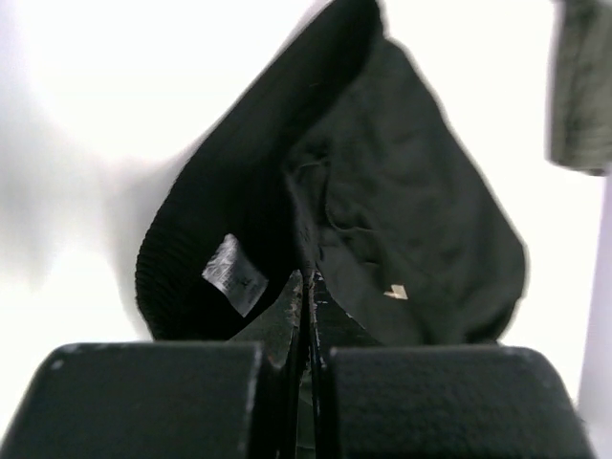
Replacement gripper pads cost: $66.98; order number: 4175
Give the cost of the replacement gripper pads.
The replacement gripper pads cost $66.98.

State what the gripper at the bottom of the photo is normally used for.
Grasping and holding objects

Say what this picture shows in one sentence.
A close view from behind a black gripper shows a dark fabric item on a white surface.

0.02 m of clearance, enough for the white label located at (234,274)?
no

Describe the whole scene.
A dark, soft fabric item with a pale patch on its left part and a small light mark on its right part lies on a bright white surface. Black gripper jaws reach in from the bottom edge, and part of another dark object shows at the upper right.

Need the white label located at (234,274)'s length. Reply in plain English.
The true length of the white label located at (234,274), not its pixel size, is 0.047 m.

